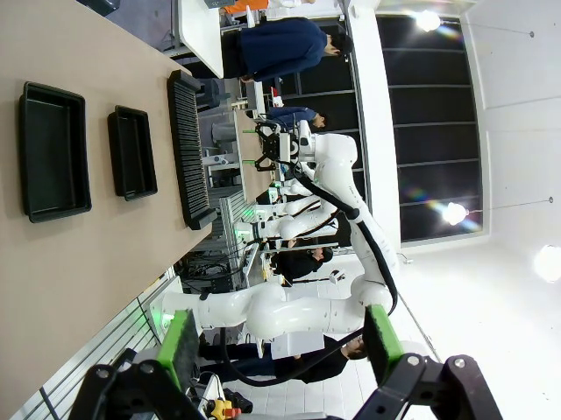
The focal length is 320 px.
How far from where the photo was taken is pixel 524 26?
278.1cm

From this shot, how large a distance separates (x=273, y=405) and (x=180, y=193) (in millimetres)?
2317

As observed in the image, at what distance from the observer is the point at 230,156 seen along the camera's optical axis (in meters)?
2.159

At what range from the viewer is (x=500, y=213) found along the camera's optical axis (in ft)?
14.286

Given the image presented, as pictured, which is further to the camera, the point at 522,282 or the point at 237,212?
the point at 522,282

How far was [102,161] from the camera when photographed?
1.728ft

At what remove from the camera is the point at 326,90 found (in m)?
5.125

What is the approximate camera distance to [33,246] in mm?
337

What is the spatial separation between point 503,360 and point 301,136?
9.739 ft

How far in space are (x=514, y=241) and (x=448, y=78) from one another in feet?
9.746

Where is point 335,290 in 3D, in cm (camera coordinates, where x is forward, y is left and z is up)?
(434.9, -76.6, -107.2)

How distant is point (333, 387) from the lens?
8.236 ft

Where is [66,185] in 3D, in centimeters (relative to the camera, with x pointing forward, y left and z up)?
(41.6, 33.7, 4.5)

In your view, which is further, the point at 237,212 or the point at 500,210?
the point at 500,210

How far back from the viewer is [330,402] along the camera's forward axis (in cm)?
234.4

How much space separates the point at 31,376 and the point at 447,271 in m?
4.835

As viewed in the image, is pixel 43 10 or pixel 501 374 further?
pixel 501 374

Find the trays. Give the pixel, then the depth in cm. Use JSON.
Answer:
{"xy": [55, 151], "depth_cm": 39.2}
